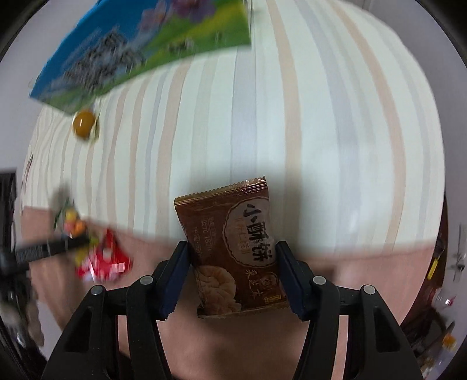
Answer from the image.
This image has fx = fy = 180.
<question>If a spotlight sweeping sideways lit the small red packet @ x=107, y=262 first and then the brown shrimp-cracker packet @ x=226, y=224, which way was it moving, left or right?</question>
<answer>Right.</answer>
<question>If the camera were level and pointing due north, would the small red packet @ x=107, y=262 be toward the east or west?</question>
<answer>West.</answer>
